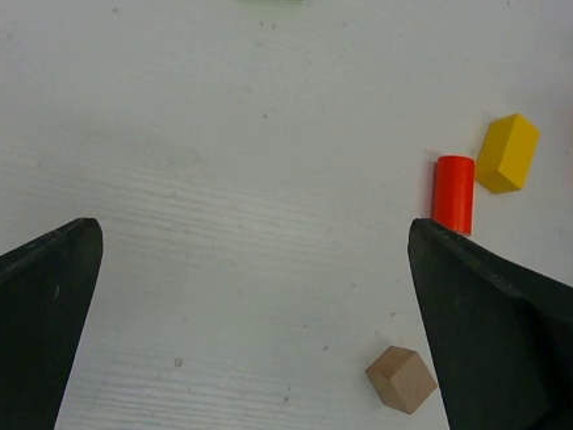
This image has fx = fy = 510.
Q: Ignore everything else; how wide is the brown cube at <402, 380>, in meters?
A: 0.031
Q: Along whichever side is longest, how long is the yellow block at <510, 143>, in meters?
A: 0.055
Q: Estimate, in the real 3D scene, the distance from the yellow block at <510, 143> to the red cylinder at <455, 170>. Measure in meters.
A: 0.048
